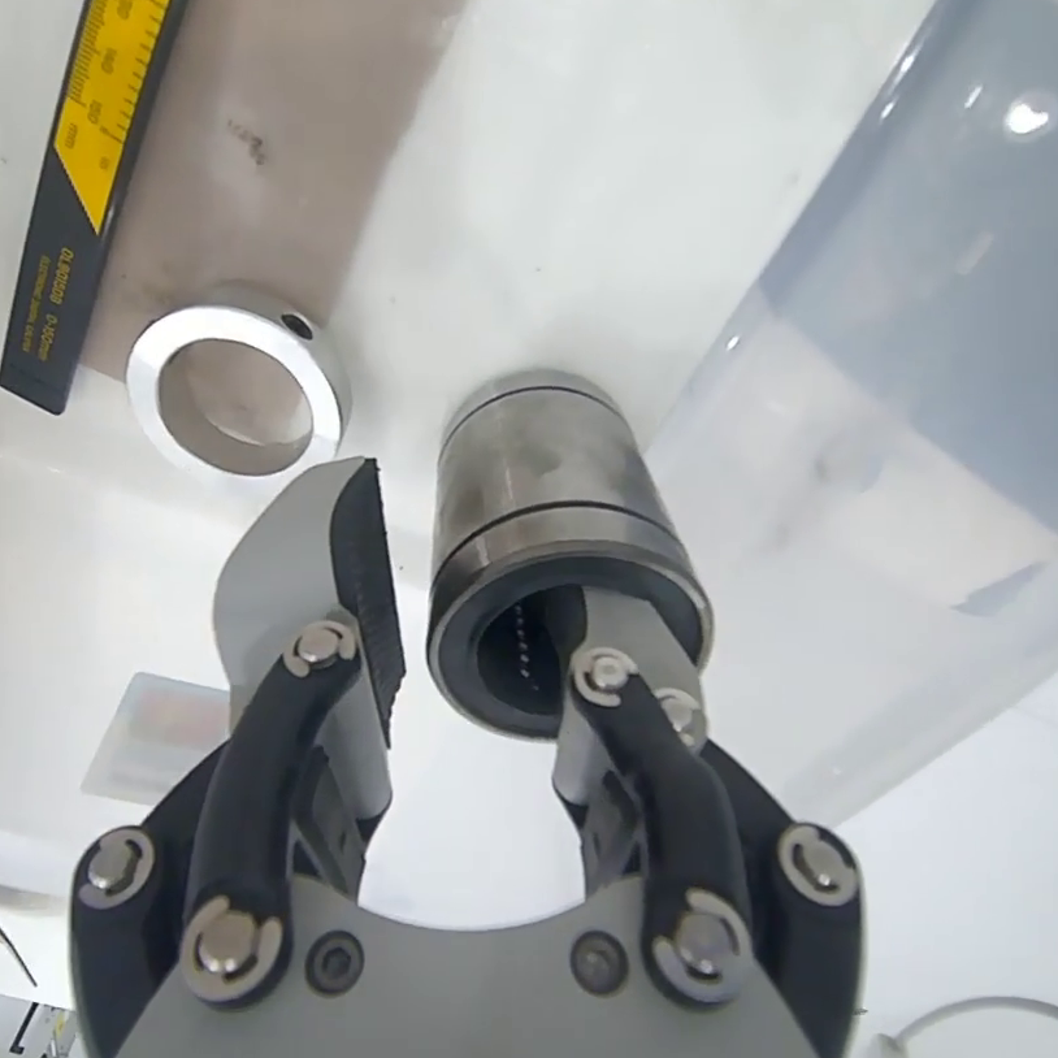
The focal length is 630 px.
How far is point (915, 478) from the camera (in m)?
0.17
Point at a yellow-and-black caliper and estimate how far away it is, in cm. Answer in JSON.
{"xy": [103, 130], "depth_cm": 11.5}
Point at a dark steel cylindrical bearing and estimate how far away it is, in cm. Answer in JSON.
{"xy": [550, 508], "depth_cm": 11.3}
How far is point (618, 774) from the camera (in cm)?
8.1
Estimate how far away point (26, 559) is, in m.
0.20
